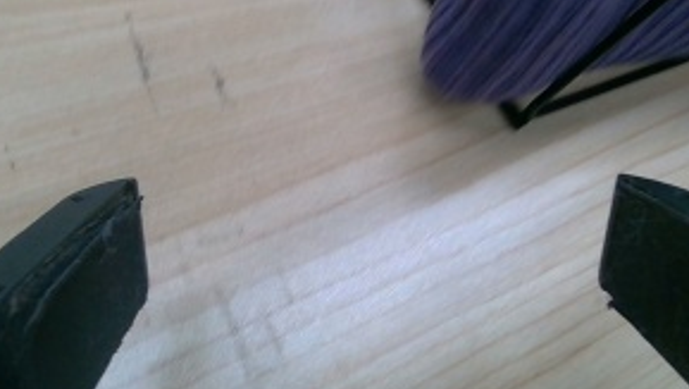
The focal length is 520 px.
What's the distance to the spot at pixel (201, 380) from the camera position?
Roughly 12.8 cm.
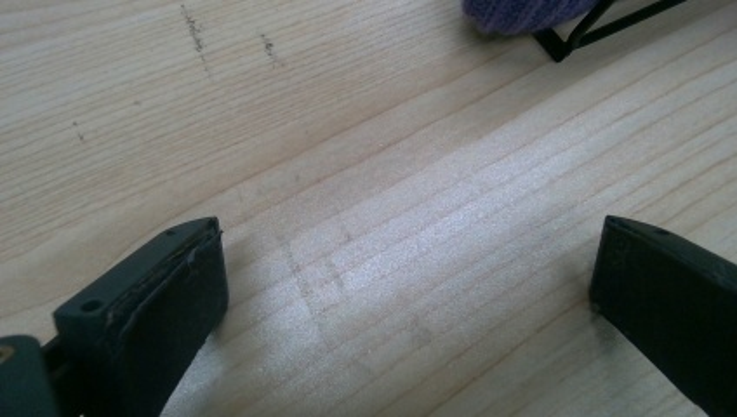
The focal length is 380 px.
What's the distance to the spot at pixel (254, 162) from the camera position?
Roughly 11.3 cm.
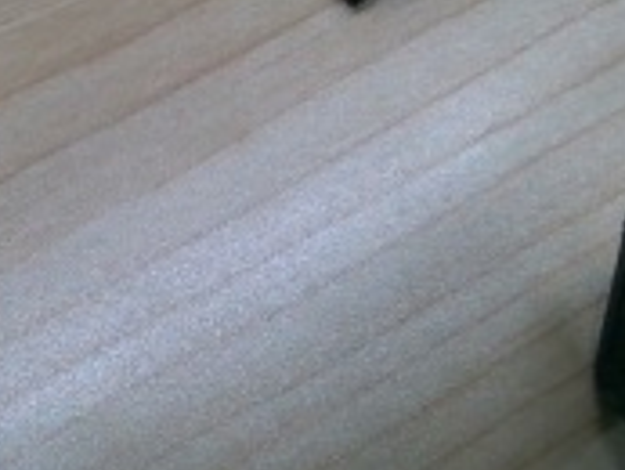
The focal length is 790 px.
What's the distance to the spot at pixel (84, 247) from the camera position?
Roughly 10.1 cm.
